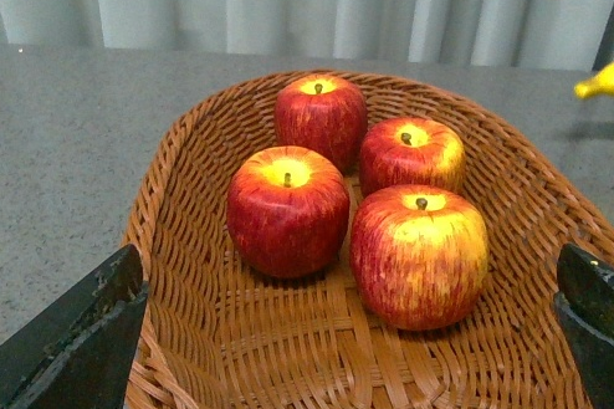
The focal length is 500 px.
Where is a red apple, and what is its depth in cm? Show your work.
Position in the image: (403, 149)
Edges: (360, 157), (464, 153)
Apparent size = √((464 - 360)² + (157 - 153)²) = 104 px
True size ≈ 6.5 cm
Distance from the camera = focal length · true size / apparent size = 500 · 6.5 / 104 = 31.2 cm
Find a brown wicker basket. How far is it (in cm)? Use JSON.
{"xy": [245, 354], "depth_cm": 24.1}
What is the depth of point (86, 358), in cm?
7.5
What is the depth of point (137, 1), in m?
0.636
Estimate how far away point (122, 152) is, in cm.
43.0
